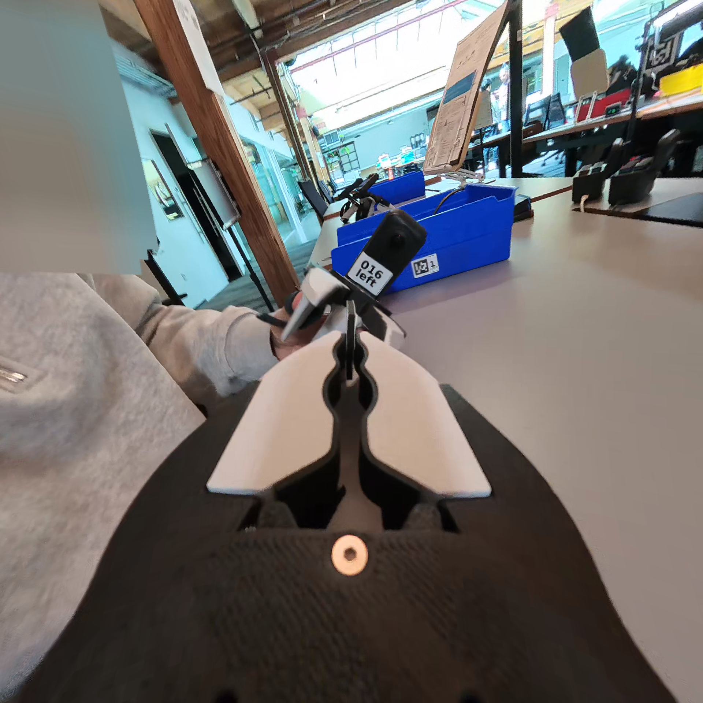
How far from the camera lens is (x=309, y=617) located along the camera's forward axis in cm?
4.3

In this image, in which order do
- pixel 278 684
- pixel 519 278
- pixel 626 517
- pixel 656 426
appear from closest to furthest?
pixel 278 684 < pixel 626 517 < pixel 656 426 < pixel 519 278

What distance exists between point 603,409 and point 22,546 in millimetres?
358

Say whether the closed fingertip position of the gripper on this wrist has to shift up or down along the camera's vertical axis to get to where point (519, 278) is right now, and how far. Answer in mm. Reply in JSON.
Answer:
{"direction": "up", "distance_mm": 93}

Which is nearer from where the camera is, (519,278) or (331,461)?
(331,461)

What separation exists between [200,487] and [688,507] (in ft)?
0.732

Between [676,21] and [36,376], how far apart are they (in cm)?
252.0

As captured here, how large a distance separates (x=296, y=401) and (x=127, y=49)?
6532 millimetres

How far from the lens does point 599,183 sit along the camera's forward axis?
1.859ft

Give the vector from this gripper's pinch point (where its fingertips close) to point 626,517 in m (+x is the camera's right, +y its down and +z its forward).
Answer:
(0.142, 0.092, 0.006)

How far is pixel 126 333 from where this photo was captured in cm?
26.5

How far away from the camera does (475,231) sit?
44.2cm

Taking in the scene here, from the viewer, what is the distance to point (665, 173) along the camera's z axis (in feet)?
6.239

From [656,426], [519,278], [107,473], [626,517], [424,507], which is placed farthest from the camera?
[519,278]

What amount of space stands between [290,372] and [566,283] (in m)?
0.395

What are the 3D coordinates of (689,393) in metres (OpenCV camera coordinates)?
(0.225, 0.028, 0.196)

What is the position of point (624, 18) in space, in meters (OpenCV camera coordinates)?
(3.901, -4.764, 4.215)

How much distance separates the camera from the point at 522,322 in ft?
1.056

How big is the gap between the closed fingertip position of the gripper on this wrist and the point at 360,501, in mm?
127

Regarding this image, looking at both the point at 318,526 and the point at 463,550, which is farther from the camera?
the point at 318,526

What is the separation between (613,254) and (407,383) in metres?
0.454

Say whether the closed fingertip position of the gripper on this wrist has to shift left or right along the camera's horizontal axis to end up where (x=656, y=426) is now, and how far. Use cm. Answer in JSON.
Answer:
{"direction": "right", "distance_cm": 19.2}

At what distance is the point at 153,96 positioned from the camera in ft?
15.022

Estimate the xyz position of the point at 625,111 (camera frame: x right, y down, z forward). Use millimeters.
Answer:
(1654, -1453, 1782)

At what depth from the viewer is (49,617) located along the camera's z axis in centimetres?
15.3

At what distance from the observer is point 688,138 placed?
145.4 centimetres

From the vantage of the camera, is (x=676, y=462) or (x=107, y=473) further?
(x=107, y=473)
